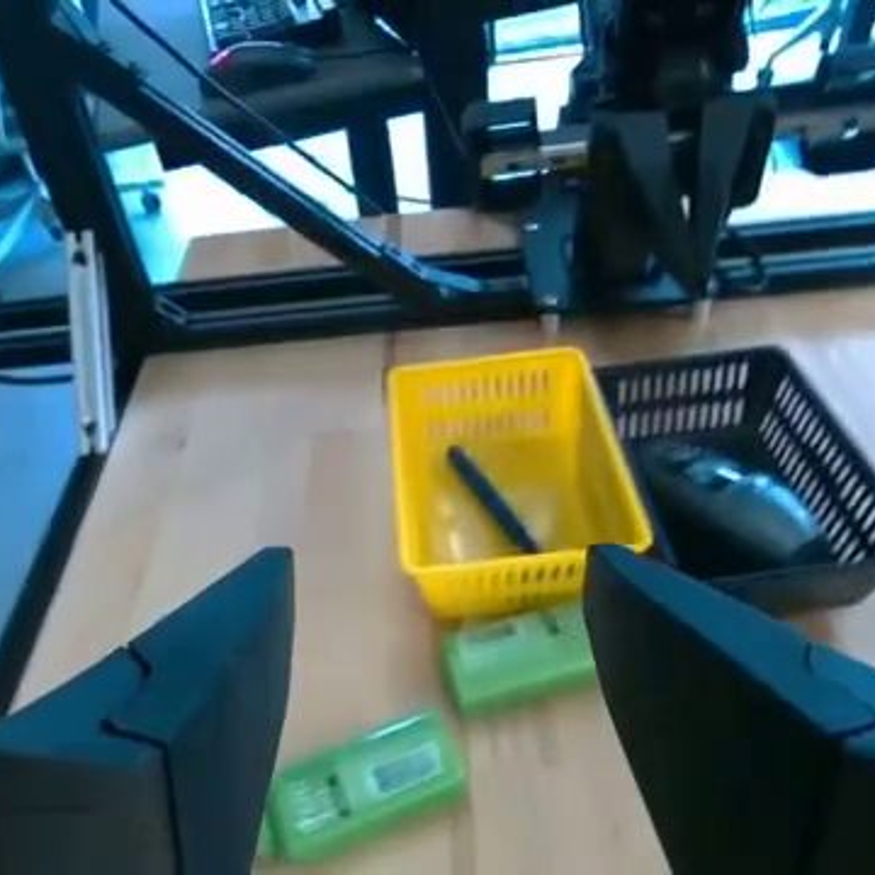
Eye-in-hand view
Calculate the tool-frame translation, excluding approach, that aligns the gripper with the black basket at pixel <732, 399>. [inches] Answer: It's 7.7 inches right and 3.3 inches down.
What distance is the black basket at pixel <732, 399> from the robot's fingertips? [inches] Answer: 15.8 inches away.
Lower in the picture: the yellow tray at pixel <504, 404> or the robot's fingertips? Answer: The robot's fingertips are lower in the picture.
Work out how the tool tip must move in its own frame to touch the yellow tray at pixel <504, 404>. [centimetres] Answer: Move 6.5 centimetres right, 9.3 centimetres down and 35.6 centimetres forward.
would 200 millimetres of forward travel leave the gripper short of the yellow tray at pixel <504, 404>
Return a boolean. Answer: True
